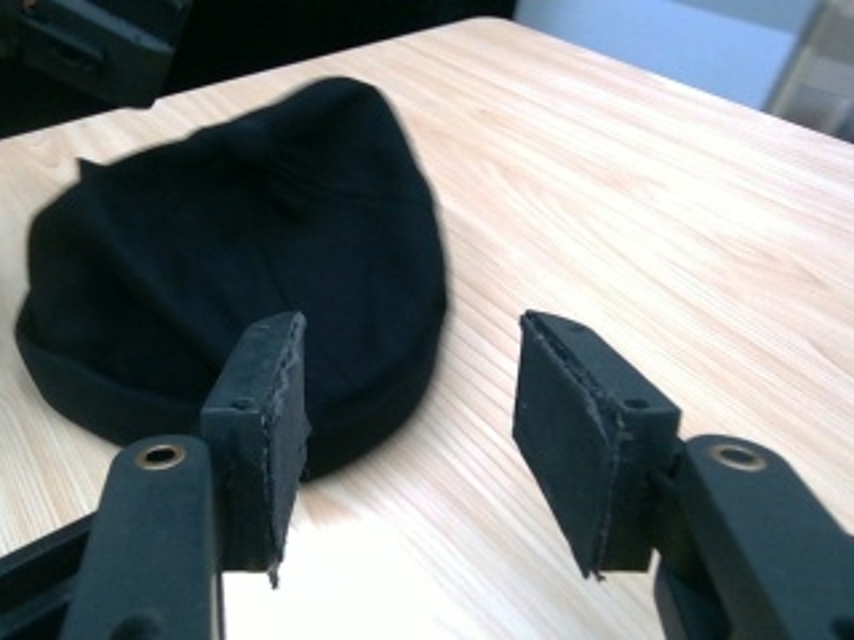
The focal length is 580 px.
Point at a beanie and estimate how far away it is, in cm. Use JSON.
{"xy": [241, 252], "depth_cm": 23.4}
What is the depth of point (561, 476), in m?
0.085
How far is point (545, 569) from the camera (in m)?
0.192
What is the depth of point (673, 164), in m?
0.393
